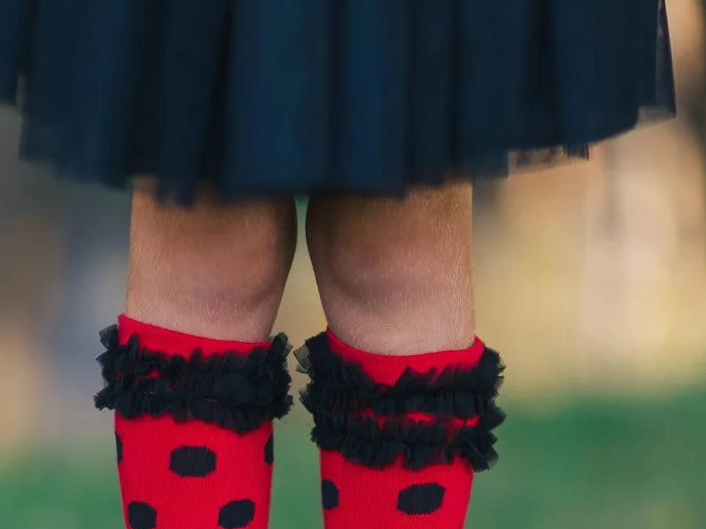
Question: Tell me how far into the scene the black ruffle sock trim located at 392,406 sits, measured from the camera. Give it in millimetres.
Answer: Its depth is about 1010 millimetres.

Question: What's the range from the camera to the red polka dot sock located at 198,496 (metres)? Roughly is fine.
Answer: Its depth is about 1.00 metres.

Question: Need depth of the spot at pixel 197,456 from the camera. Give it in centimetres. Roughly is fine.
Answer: About 100 centimetres.

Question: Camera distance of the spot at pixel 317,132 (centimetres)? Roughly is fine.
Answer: 90 centimetres or so.

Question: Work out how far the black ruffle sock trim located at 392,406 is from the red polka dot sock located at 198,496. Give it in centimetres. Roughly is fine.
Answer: About 10 centimetres, straight-line.

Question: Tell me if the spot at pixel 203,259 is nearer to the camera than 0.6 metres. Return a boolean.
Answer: false

